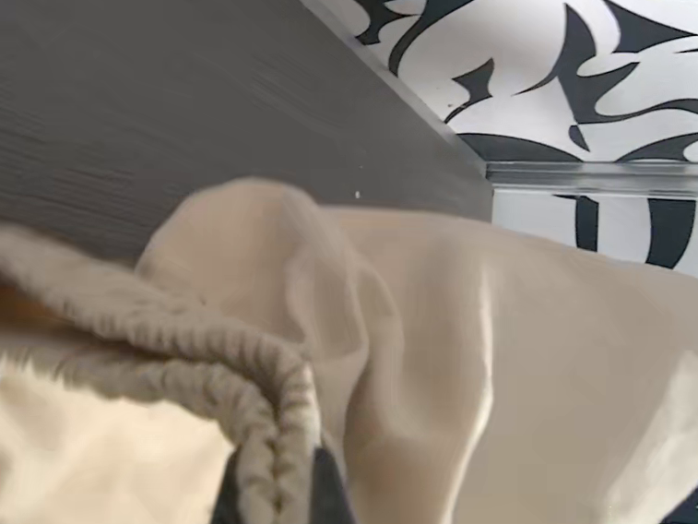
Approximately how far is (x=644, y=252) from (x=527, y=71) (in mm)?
353

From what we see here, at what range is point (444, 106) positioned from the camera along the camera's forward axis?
70.6 cm

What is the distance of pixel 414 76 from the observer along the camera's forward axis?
0.627m

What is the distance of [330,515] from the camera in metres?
0.084

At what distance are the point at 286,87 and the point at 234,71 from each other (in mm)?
60

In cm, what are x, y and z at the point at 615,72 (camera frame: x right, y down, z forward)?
(24.5, -16.8, 59.1)

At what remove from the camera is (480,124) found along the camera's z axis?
0.752m

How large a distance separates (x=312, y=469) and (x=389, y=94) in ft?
1.692

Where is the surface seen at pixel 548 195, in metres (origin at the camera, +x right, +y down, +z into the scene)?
(0.272, -0.094, 0.903)

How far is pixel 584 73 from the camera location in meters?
0.596

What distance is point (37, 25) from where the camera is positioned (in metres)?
0.249

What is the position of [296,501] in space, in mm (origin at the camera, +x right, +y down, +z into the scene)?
(-7, 27, 84)

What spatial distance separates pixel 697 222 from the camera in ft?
2.704

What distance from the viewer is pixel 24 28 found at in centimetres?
24.4

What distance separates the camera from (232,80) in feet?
1.229
